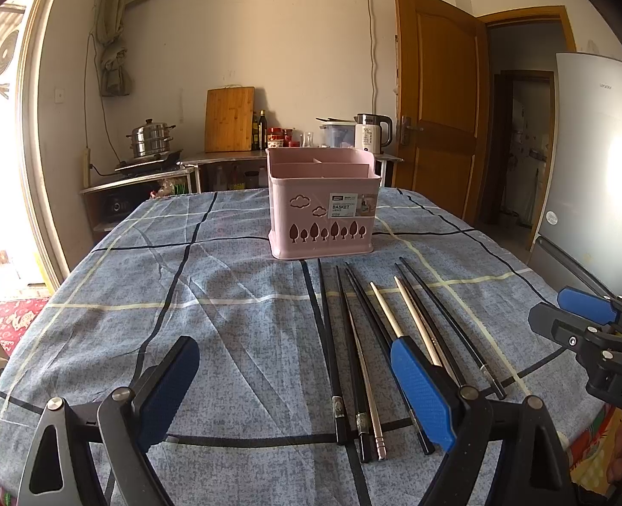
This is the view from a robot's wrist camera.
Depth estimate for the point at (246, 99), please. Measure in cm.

The point at (246, 99) sits about 141.9 centimetres away.

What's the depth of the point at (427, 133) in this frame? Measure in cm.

Close to 140.8 centimetres.

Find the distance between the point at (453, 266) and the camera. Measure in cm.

The camera is 34.1 centimetres from the point at (453, 266).

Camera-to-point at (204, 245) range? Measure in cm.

The camera is 36.9 centimetres from the point at (204, 245).

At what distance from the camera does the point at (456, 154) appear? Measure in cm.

I'd estimate 150.3 centimetres.

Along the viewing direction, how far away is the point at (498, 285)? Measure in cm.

30.3 centimetres or so.

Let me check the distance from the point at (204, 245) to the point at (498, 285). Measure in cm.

Straight line: 43.4 centimetres.

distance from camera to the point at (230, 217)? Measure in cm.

About 47.6 centimetres.

